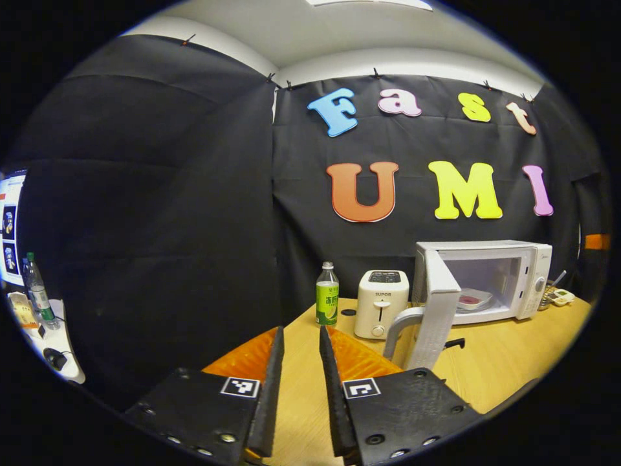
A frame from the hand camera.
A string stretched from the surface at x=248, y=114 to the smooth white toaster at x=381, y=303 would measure 102.6 cm.
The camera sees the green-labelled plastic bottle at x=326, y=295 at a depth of 51.1 cm.
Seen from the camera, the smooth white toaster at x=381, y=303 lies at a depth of 42.4 cm.
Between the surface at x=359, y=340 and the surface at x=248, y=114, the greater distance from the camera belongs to the surface at x=248, y=114.
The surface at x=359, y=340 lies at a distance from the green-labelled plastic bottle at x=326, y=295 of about 16.1 cm.
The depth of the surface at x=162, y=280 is 52.9 cm.
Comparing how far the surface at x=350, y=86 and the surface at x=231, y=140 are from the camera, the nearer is the surface at x=231, y=140.
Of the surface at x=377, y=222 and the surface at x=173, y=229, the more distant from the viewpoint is the surface at x=377, y=222.
